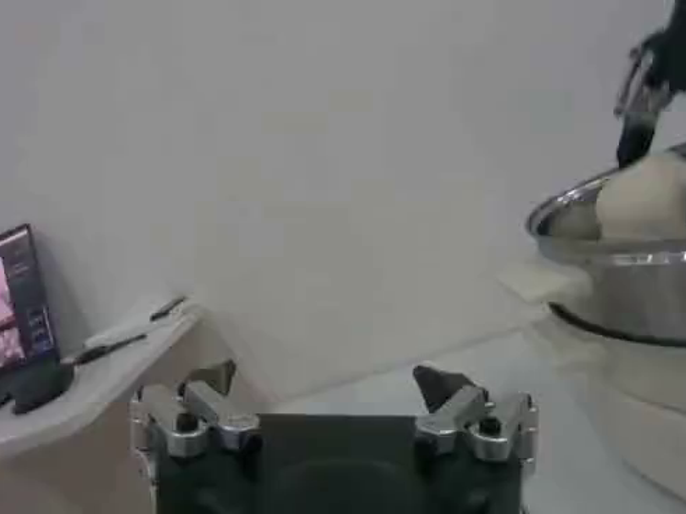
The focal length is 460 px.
Please identify which of point (560, 421) and point (539, 483) is nearest the camera. -> Point (539, 483).
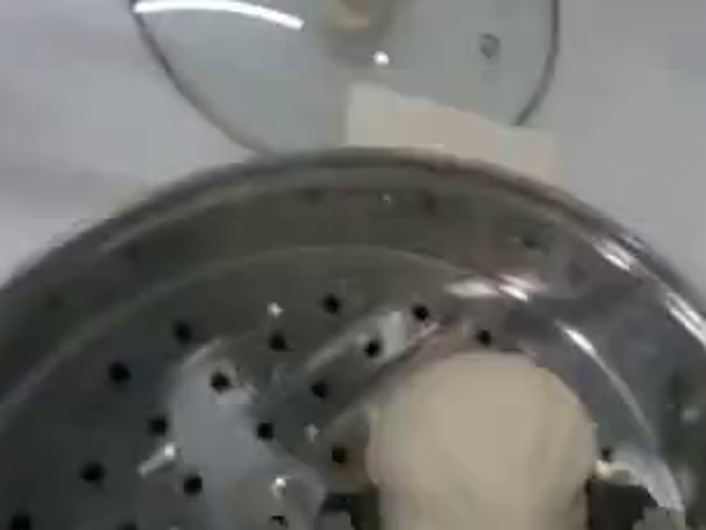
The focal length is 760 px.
Please identify which of the perforated tray at (168, 512) and the bun at (479, 466) is nearest the camera. -> The bun.
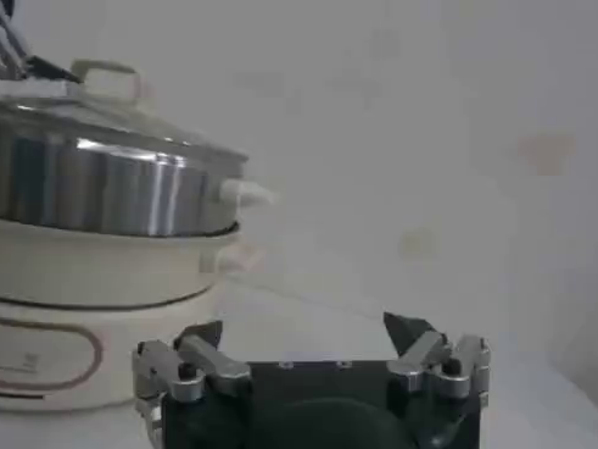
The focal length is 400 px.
Please identify which of point (113, 236) and point (224, 341) is nearest the camera. -> Point (113, 236).
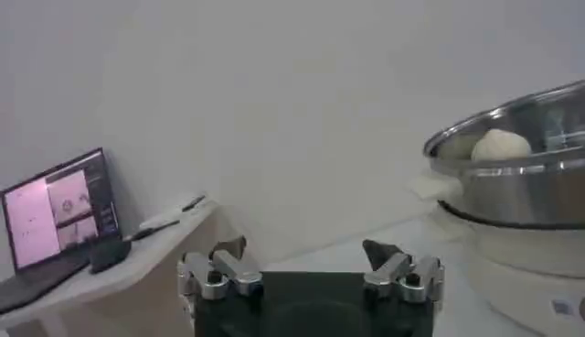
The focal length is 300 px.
Please identify which of the steamer at (512, 184) and the laptop at (60, 206) is nearest the camera. -> The steamer.
